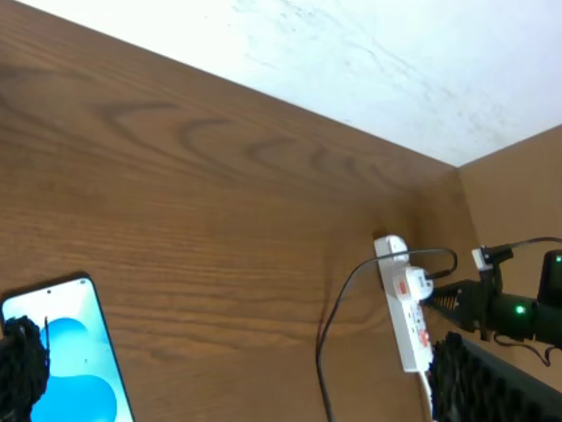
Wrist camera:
Tell me how far into the scene pixel column 253, row 227 sits, measured from the camera. Use inches. Use a full sentence.
Looking through the camera, pixel column 253, row 227 is about 20.6 inches away.

Tell me how far into the scene pixel column 476, row 223 sits, measured from the camera. Use inches. Use a full sentence.
Looking through the camera, pixel column 476, row 223 is about 40.6 inches away.

Tell me how far into the scene pixel column 351, row 193 sits, measured from the camera. Use inches. Use a full sentence.
Looking through the camera, pixel column 351, row 193 is about 27.9 inches away.

Tell me how far into the scene pixel column 332, row 89 sits, measured from the camera. Use inches. Use a full sentence.
Looking through the camera, pixel column 332, row 89 is about 25.8 inches away.

Tell me how far into the scene pixel column 266, row 295 sits, measured from the camera. Use inches. Use a full sentence.
Looking through the camera, pixel column 266, row 295 is about 19.9 inches away.

